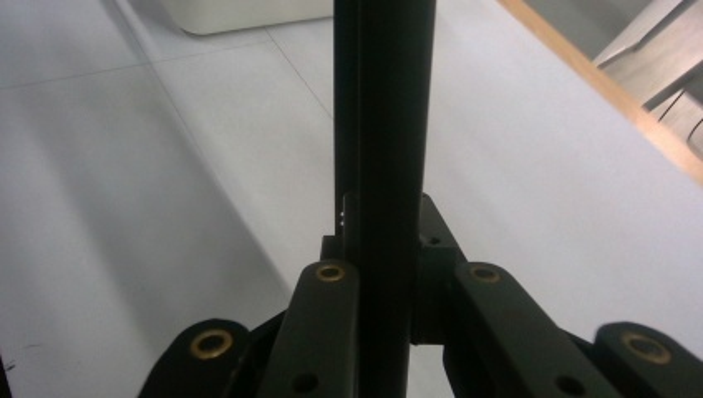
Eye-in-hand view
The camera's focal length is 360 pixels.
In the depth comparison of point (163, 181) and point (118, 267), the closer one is point (118, 267).
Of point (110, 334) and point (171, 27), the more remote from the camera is point (171, 27).
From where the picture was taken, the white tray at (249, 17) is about 269 mm away.
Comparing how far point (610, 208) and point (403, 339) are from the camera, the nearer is point (403, 339).
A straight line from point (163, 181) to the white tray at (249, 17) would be 146 mm long.
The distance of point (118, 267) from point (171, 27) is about 183 mm.
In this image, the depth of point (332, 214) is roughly 219 mm.
